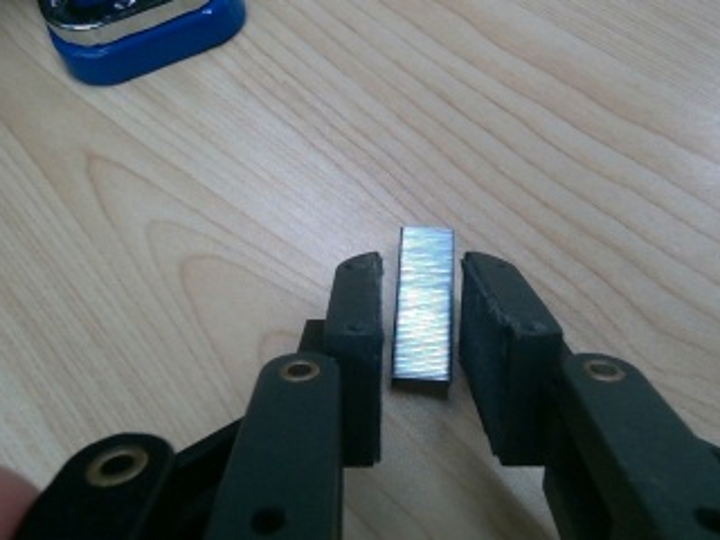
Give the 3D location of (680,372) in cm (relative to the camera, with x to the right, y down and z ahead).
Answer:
(7.1, 2.3, 10.4)

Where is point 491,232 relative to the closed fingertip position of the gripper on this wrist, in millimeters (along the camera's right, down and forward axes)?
(19, -16, 10)

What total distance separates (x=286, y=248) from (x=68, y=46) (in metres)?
0.09

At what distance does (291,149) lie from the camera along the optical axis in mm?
137

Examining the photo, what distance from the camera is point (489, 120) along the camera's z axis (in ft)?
0.45

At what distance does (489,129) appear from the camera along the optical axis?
13.5cm

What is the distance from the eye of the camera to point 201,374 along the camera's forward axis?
0.365 feet

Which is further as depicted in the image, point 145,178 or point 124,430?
point 145,178

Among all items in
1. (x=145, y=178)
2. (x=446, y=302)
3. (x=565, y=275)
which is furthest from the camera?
(x=145, y=178)

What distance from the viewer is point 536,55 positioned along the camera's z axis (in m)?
0.15

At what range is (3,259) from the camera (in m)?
0.13

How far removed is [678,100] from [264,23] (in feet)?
0.42

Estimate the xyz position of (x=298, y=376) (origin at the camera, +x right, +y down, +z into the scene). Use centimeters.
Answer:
(-0.8, 1.5, 6.8)

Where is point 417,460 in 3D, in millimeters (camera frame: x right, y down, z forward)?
(12, 39, 100)

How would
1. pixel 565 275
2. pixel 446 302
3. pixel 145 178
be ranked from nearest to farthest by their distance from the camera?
pixel 446 302 < pixel 565 275 < pixel 145 178

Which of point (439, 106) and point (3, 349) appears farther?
point (439, 106)

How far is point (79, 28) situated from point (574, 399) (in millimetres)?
157

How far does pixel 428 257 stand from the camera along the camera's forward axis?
3.77 inches

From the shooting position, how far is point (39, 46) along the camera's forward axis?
162 millimetres

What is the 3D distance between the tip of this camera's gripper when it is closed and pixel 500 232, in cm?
2.8

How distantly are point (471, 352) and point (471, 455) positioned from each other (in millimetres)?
28

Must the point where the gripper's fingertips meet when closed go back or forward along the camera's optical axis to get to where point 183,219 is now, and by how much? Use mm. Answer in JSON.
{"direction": "forward", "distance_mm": 18}

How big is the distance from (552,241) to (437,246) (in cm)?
4.0

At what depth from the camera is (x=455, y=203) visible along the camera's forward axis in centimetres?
12.6

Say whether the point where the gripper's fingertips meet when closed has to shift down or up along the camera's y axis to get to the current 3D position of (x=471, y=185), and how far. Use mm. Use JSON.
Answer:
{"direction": "up", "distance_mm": 29}

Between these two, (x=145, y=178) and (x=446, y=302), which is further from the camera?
(x=145, y=178)

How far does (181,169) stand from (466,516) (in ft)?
0.36
